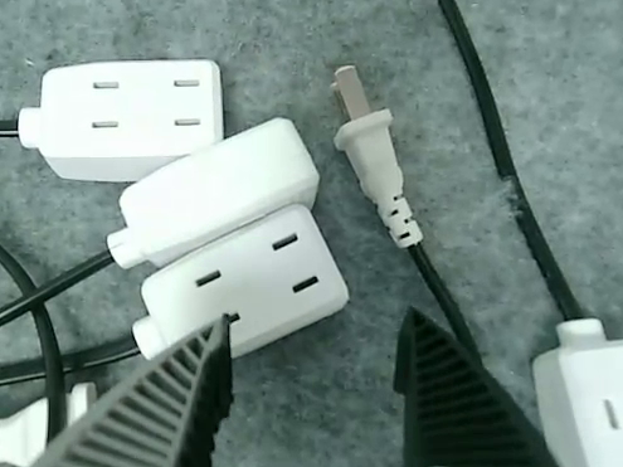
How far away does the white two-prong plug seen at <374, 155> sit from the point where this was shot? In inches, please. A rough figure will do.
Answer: 5 in
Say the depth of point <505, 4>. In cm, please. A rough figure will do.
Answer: 16 cm
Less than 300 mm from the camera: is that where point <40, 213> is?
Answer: yes
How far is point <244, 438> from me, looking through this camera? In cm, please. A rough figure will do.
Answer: 14 cm
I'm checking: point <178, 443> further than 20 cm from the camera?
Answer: no
